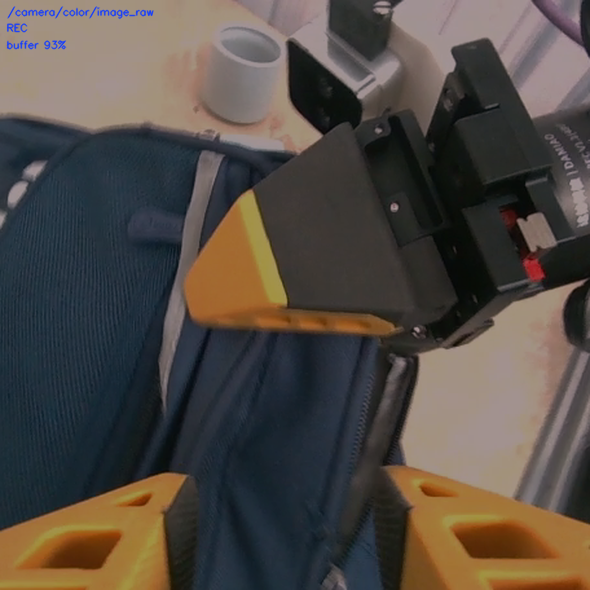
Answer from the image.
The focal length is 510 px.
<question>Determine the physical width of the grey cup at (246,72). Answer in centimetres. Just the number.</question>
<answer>7.5</answer>
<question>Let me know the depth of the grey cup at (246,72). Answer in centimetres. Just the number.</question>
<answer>48.7</answer>
